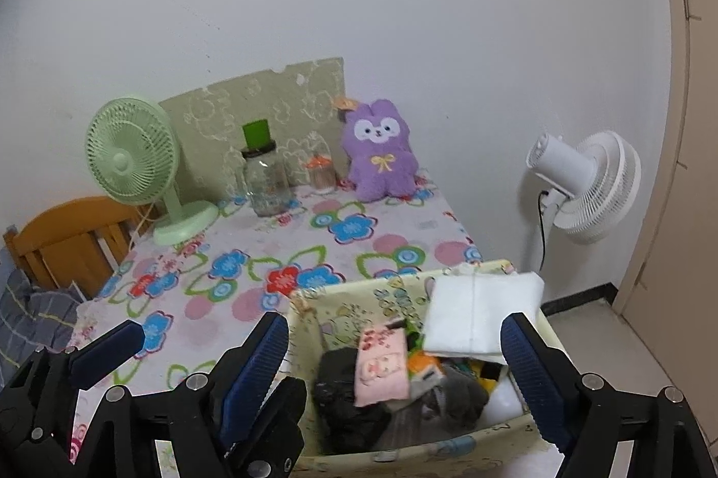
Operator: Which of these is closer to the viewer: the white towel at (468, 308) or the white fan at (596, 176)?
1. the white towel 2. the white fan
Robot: 1.
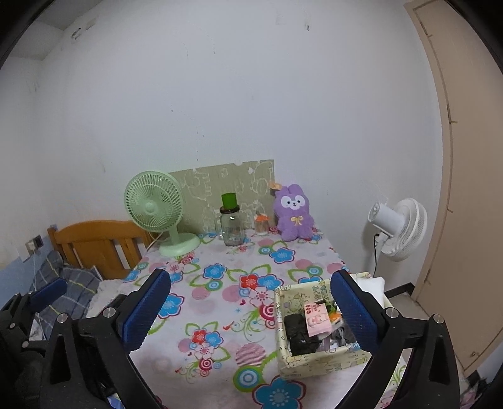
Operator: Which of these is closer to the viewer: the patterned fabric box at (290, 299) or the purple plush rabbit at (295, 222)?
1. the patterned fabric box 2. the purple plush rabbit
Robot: 1.
